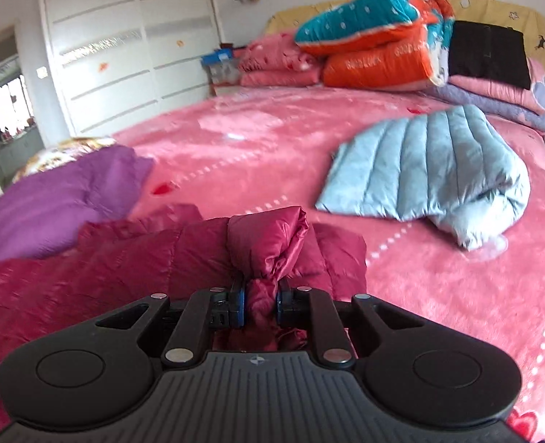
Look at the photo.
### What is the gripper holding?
A dark red piece of clothing or fabric

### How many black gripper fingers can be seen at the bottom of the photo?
There are two black gripper fingers.

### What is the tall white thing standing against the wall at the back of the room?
It looks like a white wardrobe or cabinet.

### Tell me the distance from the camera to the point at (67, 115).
Approximately 1653mm.

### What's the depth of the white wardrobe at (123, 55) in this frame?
Approximately 1738mm.

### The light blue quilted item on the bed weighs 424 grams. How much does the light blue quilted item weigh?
424 grams

